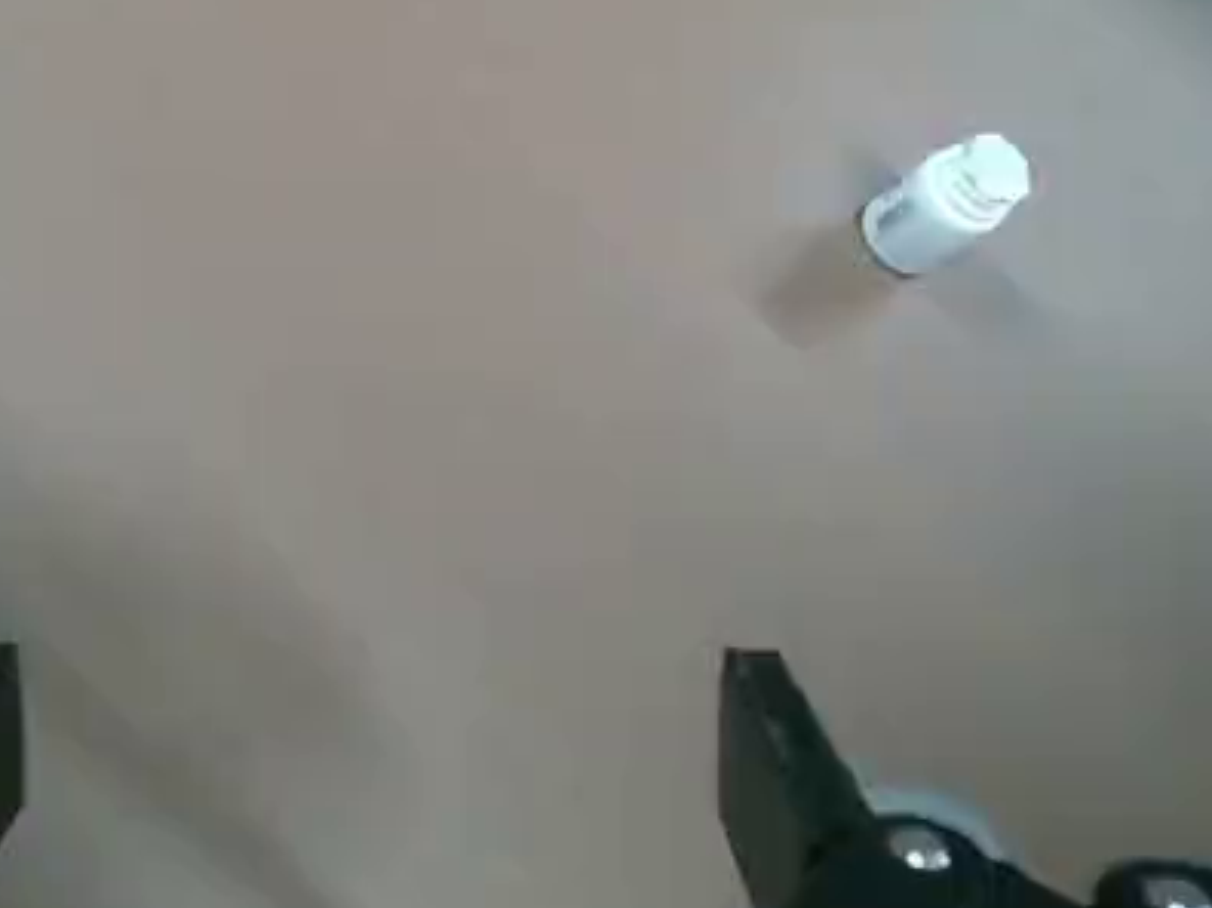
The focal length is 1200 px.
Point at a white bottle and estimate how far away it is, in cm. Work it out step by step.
Position in the image: (964, 188)
Opposite edges: (875, 253), (1019, 153)
Span in the image = sqrt((1019 - 875)^2 + (253 - 153)^2) = 175 px
True span ≈ 6.0 cm
Distance = focal length * true span / span in the image = 1200 * 6.0 / 175 = 41.1 cm
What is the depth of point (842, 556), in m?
0.388
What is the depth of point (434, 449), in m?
0.358
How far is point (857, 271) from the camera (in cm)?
44.4
